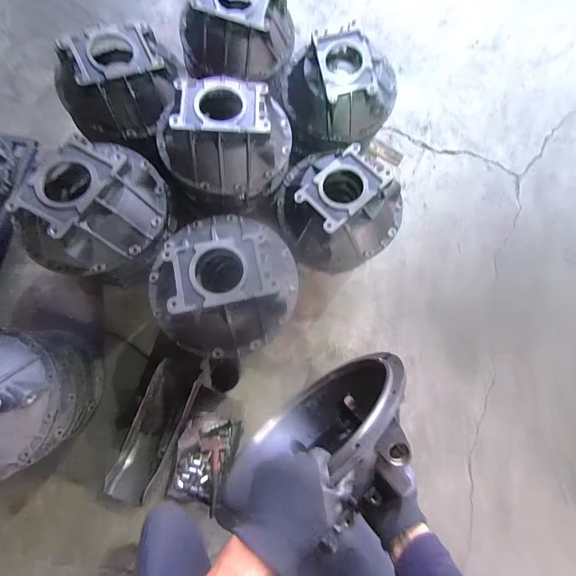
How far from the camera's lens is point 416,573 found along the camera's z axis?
1.224 feet

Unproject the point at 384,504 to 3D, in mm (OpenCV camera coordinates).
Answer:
(137, 309, 426)

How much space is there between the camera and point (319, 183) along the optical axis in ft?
2.79

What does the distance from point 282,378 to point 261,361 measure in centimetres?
10.5

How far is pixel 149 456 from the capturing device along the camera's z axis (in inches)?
42.33

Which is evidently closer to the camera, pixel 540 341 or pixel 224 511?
pixel 224 511

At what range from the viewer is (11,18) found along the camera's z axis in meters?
1.30

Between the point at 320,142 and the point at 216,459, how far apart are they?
1.18 m

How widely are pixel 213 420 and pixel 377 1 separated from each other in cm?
202.2

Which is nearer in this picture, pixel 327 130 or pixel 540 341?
pixel 327 130

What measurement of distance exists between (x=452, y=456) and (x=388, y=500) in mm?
897

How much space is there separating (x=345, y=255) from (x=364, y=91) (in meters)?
0.50

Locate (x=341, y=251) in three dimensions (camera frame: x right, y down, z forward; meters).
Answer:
(0.156, -0.108, 0.876)

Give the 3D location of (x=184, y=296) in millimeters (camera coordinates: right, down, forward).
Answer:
(-239, 20, 693)

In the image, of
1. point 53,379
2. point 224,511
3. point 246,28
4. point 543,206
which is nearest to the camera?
point 224,511

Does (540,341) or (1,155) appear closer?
(1,155)

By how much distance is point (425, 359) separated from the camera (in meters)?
1.20

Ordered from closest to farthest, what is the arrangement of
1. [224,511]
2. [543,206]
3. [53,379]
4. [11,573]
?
[224,511]
[53,379]
[11,573]
[543,206]

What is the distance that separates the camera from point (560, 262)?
127.9cm

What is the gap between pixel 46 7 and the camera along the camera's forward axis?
4.305ft

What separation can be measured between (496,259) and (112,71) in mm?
1534

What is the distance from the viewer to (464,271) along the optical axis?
4.174 ft

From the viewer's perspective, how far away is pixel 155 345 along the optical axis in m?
1.15
